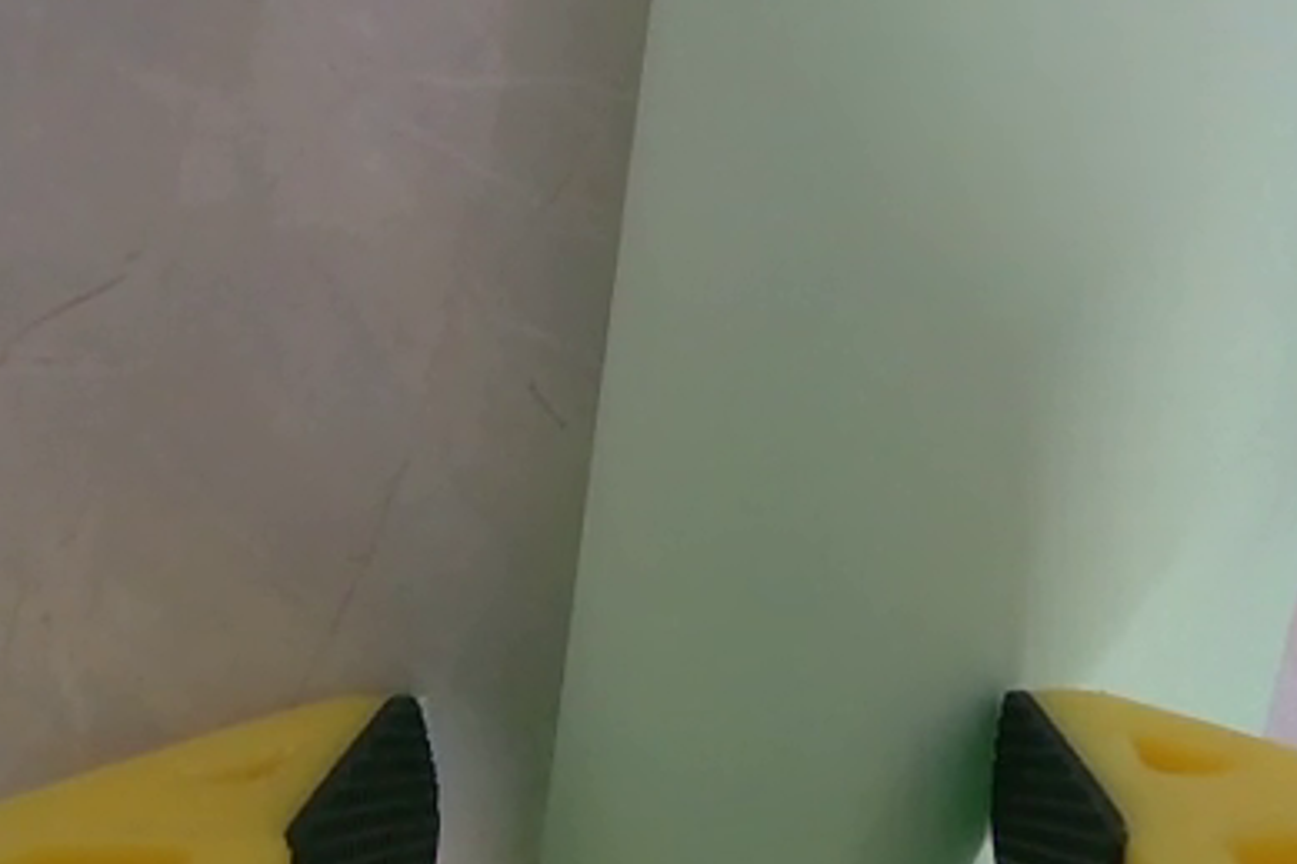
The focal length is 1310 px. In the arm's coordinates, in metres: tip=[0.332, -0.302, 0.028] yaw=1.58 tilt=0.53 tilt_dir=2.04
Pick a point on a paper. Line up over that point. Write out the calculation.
Paper: at (1048, 125)
Where the gripper would land: (665, 713)
Offset right in the picture: about 0.032 m
Offset up in the picture: about 0.042 m
Picture right, in the arm's axes = (cos(yaw), sin(yaw)) = (cos(1.58), sin(1.58)) = (-0.009, 1.000)
Picture up, in the arm's axes = (-sin(yaw), cos(yaw)) = (-1.000, -0.009)
Move = offset right * picture right + offset up * picture up = 0.032 * (-0.009, 1.000) + 0.042 * (-1.000, -0.009) = (-0.042, 0.032) m
Target = tip + move = (0.332, -0.302) + (-0.042, 0.032) = (0.290, -0.270) m
Length of the move = sqrt((-0.042)^2 + 0.032^2) = 0.053 m
Lined up before the move (within 0.02 m)? 0.053 >= 0.02, so no
